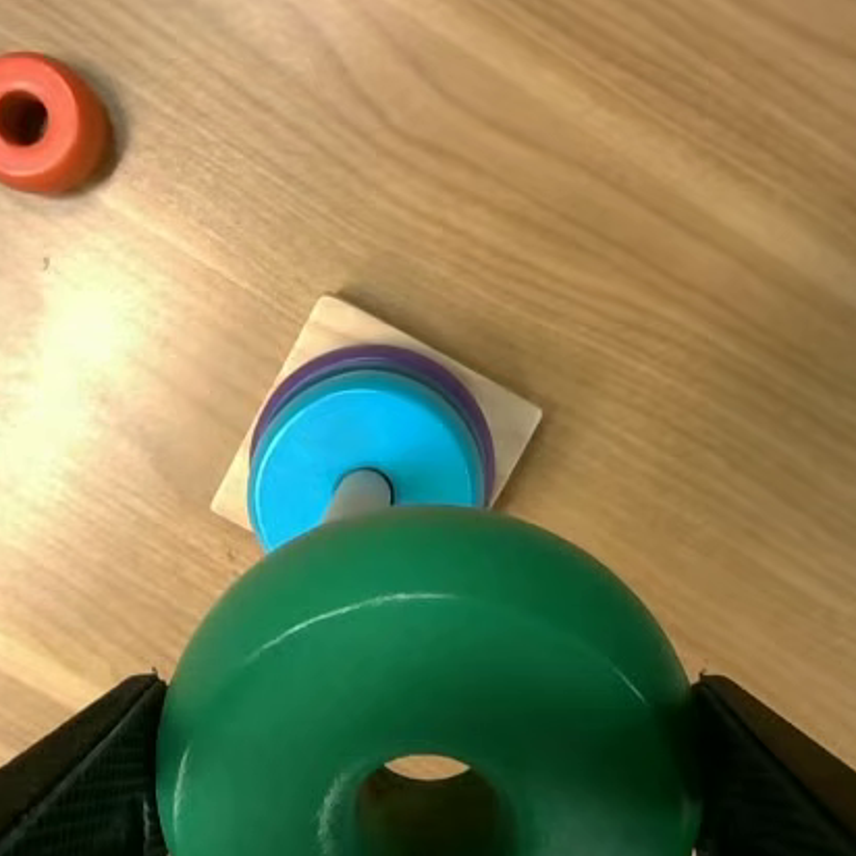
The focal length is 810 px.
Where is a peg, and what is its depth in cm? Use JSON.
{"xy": [362, 493], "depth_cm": 19.9}
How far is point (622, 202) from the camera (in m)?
0.279
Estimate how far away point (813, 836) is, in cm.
6.4
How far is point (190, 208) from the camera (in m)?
0.275
